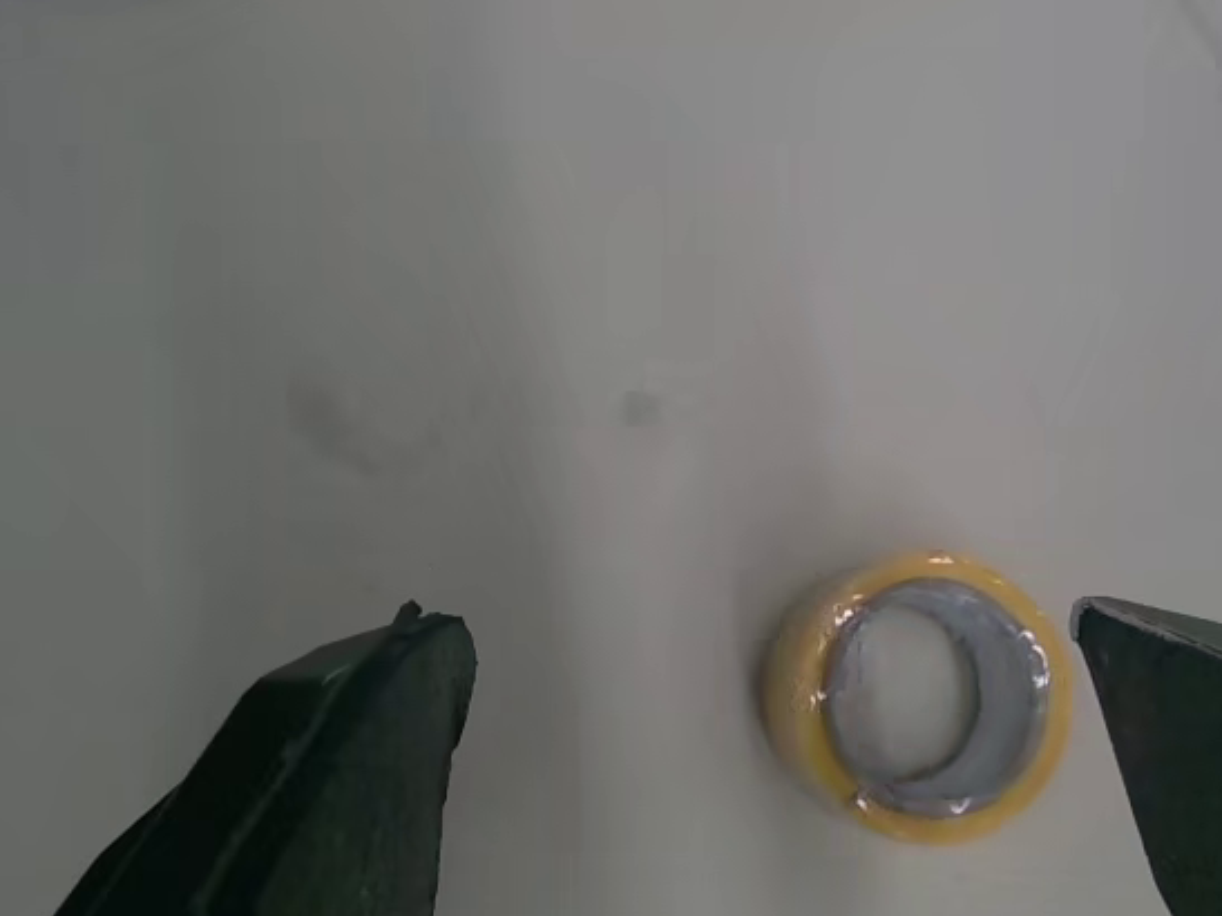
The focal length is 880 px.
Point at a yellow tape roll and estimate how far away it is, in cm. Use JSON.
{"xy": [796, 669], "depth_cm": 12.7}
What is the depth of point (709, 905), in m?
0.123
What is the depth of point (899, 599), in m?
0.134
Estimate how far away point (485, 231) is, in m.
0.137
